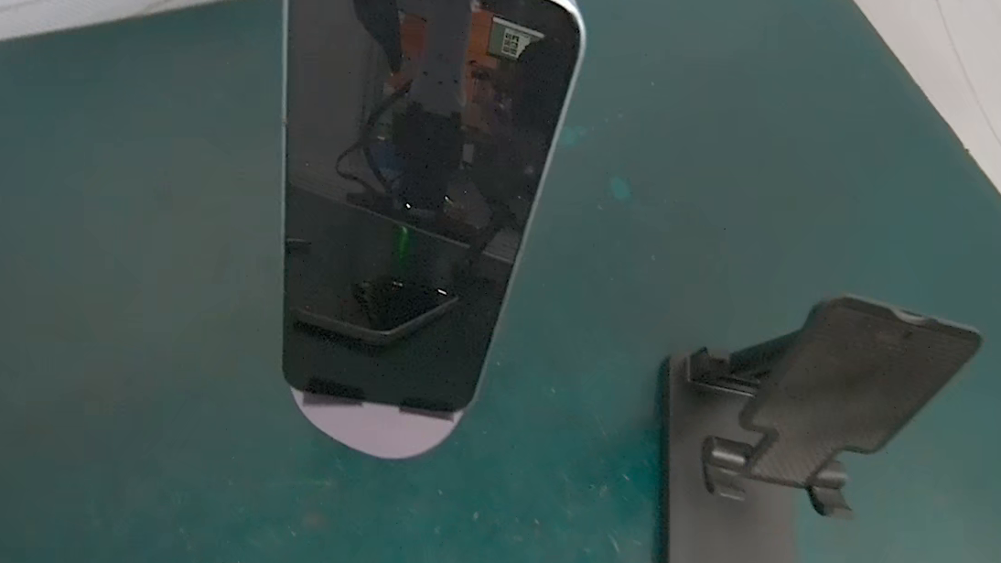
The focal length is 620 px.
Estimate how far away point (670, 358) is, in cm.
33.0
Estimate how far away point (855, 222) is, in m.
0.413
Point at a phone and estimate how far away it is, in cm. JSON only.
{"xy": [434, 46], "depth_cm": 15.0}
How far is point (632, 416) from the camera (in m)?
0.318
